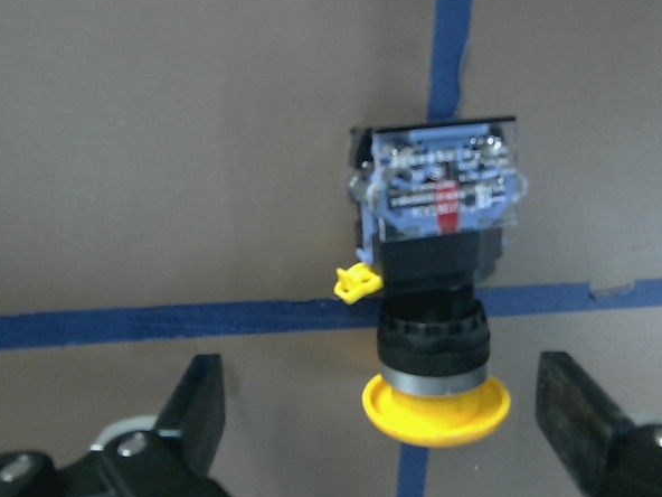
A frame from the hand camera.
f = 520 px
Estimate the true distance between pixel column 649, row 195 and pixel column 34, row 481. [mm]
179
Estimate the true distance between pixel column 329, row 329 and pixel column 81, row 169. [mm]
78
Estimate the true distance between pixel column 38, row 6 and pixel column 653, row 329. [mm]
205
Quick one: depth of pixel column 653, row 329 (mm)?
179
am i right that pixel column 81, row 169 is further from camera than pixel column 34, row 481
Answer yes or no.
Yes.
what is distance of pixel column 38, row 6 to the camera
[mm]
118
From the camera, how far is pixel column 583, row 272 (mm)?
167
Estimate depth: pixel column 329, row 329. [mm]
153
